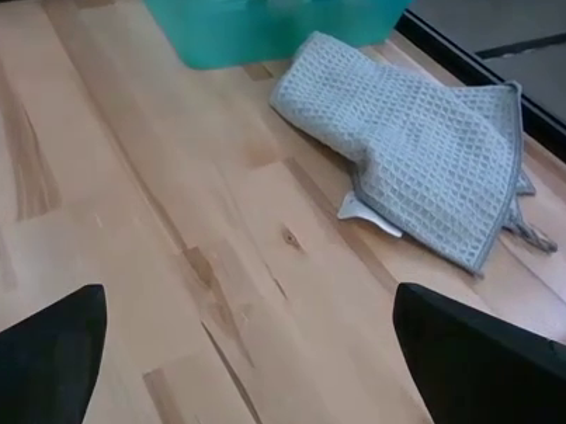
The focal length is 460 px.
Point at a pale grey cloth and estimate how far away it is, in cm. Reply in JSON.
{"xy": [427, 135], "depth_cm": 35.9}
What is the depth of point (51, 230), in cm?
29.8
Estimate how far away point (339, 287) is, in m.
0.30
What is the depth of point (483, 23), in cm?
250.2
